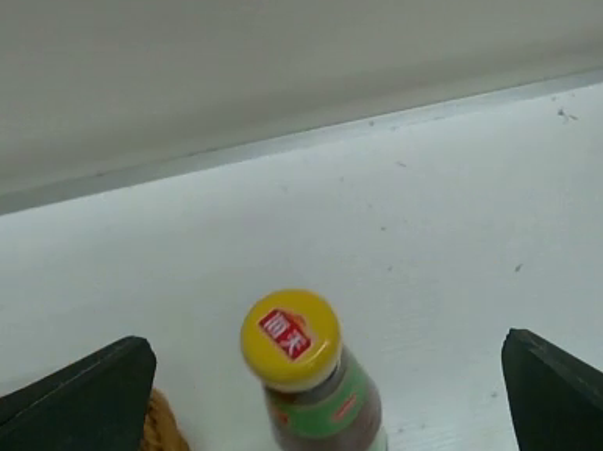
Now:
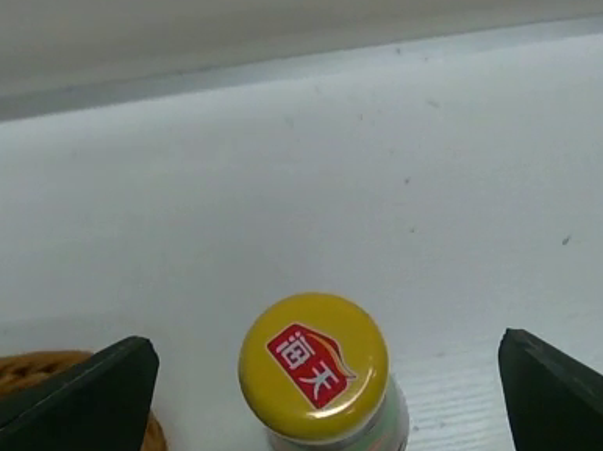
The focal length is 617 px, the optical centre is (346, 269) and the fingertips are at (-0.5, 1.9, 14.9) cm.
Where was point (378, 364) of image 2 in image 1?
[333, 336]
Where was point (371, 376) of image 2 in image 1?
[328, 339]
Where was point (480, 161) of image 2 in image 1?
[444, 208]
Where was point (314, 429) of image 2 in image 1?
[292, 376]
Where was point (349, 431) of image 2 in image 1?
[316, 378]
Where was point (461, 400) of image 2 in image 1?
[438, 405]
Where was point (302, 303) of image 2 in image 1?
[280, 296]
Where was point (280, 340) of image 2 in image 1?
[266, 319]
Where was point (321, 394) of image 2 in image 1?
[294, 351]
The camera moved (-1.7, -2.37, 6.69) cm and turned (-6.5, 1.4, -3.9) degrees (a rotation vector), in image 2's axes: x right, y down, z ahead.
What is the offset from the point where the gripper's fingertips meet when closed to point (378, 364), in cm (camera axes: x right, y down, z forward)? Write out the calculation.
In image 1: (333, 336)
Lens distortion: small
With the camera's turn undone = (333, 336) rotated by (6.5, -1.4, 3.9) degrees = (316, 264)
Disparity in y = 264 − 364 = -100 px
Pixels from centre = 264 − 269 = -5 px
Depth = (focal length × move down − pixels from centre × move ahead) / disparity = (617 × (-2.37) − (-5) × 6.69) / (-100) = (-1462.29 − (-33.45)) / (-100) = -1428.84 / (-100) = 14.3 cm
Right of the camera = (x − centre x) × depth / focal length = (378 − 346) × 14.3 / 617 = 0.7 cm
Down from the camera = (y − centre y) × depth / focal length = (364 − 269) × 14.3 / 617 = 2.2 cm
Offset = (right, down, depth) − fingertips = (0.7, 2.2, 14.3) − (-0.5, 1.9, 14.9) = (1.2, 0.3, -0.6) cm
Between the fingers? yes
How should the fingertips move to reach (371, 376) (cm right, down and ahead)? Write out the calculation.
In image 1: (328, 339)
Lens distortion: small
With the camera's turn undone = (328, 339) rotated by (6.5, -1.4, 3.9) degrees = (311, 267)
Disparity in y = 267 − 376 = -109 px
Pixels from centre = 267 − 269 = -2 px
Depth = (focal length × move down − pixels from centre × move ahead) / disparity = (617 × (-2.37) − (-2) × 6.69) / (-109) = (-1462.29 − (-13.38)) / (-109) = -1448.91 / (-109) = 13.3 cm
Right of the camera = (x − centre x) × depth / focal length = (371 − 346) × 13.3 / 617 = 0.5 cm
Down from the camera = (y − centre y) × depth / focal length = (376 − 269) × 13.3 / 617 = 2.3 cm
Offset = (right, down, depth) − fingertips = (0.5, 2.3, 13.3) − (-0.5, 1.9, 14.9) = (1.0, 0.4, -1.6) cm
Between the fingers? yes
